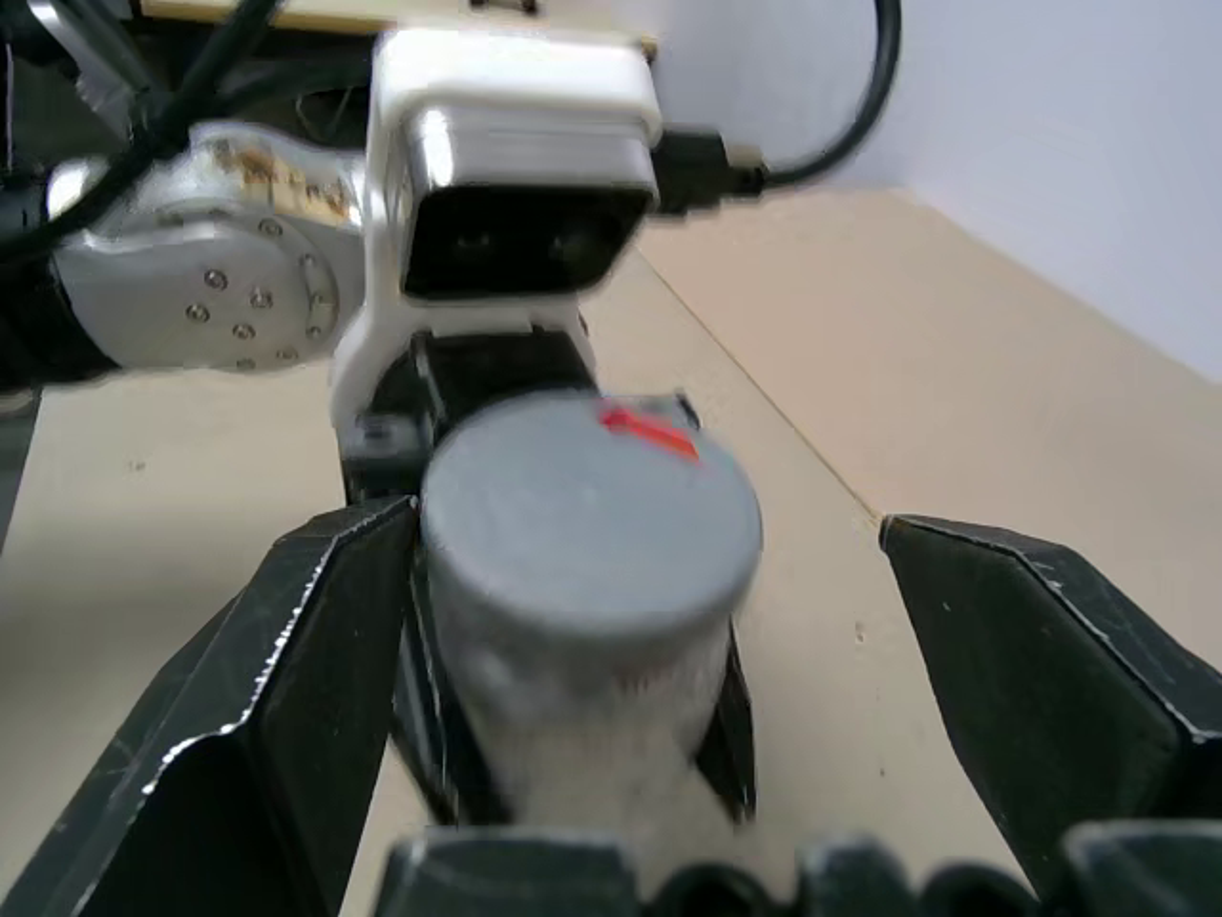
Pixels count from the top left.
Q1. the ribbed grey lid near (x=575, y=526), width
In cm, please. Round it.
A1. Just about 4 centimeters.

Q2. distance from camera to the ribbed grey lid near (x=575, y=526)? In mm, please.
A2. Close to 93 millimeters.

